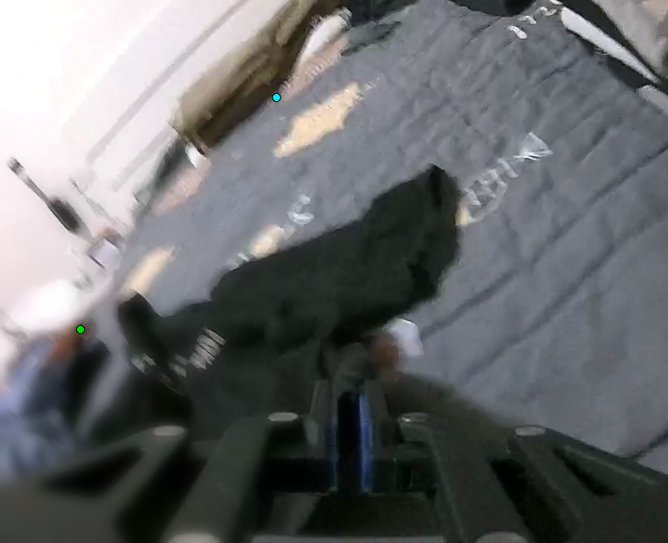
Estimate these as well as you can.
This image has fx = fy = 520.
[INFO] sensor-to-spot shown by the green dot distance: 1.2 m
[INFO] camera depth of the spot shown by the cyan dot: 1.5 m
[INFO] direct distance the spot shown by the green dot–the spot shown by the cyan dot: 0.9 m
